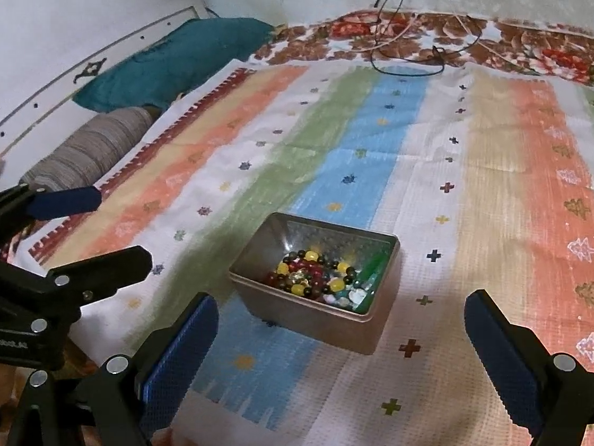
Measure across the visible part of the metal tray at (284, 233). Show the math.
True span ~ 11.1 cm
Edge pixels: (298, 332), (330, 223)
Span in pixels = sqrt((330 - 298)**2 + (332 - 223)**2) = 114 px
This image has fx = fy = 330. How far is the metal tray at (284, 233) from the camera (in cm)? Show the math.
Depth = focal length * true span / span in pixels = 330 * 11.1 / 114 = 32.1 cm
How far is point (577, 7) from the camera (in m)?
0.682
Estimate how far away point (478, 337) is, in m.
0.097
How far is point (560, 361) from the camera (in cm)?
6.7
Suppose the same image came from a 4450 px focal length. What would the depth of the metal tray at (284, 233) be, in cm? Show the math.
Depth = focal length * true span / span in pixels = 4450 * 11.1 / 114 = 433.3 cm
